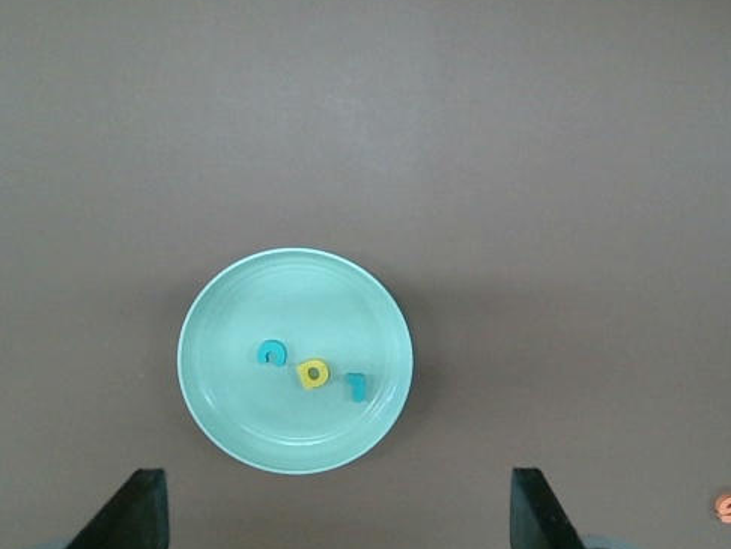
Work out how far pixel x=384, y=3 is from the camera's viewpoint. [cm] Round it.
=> Roughly 48cm
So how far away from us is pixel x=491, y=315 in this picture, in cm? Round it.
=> Roughly 52cm
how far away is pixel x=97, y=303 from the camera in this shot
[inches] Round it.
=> Roughly 20in
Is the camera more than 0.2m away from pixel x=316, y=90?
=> Yep
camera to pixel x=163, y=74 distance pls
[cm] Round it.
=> Roughly 48cm
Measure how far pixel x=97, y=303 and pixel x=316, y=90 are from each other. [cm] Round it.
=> Roughly 26cm
